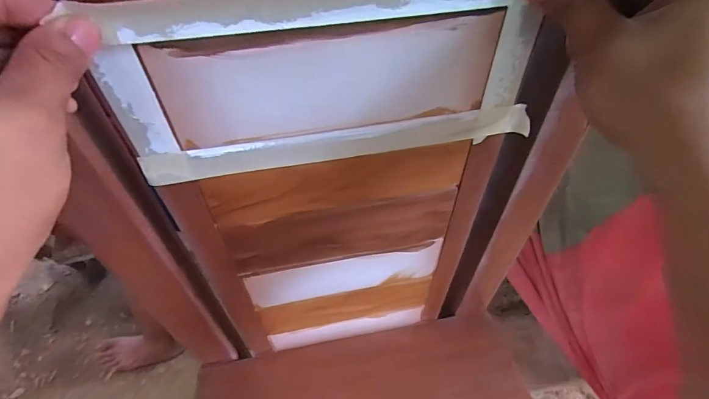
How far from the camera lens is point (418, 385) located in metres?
0.520

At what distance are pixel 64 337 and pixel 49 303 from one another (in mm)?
192

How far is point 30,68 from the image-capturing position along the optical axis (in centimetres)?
15.2

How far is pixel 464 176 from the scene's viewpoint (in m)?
0.325

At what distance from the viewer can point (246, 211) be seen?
0.307 metres

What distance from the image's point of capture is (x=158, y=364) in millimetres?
1030

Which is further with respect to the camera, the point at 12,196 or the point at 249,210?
the point at 249,210

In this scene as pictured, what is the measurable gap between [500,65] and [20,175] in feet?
0.832

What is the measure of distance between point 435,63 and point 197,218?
20.6cm

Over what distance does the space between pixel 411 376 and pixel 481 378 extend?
0.300ft

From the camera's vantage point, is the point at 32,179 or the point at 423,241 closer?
the point at 32,179

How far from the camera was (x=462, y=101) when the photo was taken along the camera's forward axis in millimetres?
264

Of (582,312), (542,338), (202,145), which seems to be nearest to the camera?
(202,145)

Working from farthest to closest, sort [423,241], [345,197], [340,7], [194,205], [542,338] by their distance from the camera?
[542,338]
[423,241]
[345,197]
[194,205]
[340,7]

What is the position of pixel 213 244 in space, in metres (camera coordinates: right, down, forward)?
(-0.119, 0.038, 0.324)

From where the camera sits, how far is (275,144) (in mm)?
262

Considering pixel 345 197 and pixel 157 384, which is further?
pixel 157 384

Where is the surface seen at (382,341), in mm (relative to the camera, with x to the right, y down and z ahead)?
(40, 206, 558)

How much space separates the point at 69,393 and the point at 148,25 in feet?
3.946

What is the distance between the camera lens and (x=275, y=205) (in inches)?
12.16

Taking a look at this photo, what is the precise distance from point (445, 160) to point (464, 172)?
24 millimetres

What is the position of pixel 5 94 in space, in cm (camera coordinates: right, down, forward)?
(-13.0, -3.9, 14.3)

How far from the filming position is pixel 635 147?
0.185 meters
